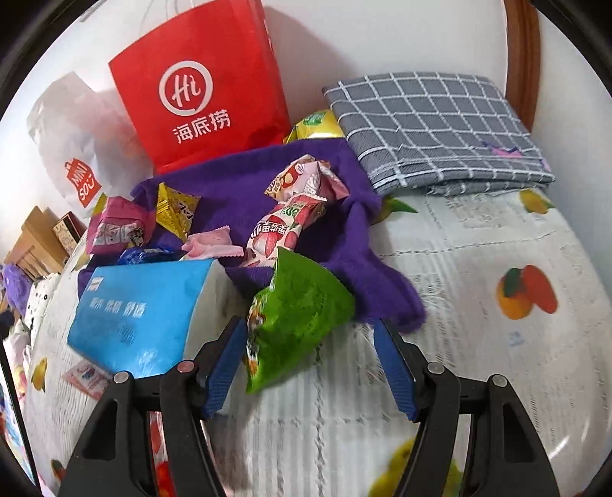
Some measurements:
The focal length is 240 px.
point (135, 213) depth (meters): 0.236
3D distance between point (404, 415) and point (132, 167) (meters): 0.482
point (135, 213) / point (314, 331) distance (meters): 0.271
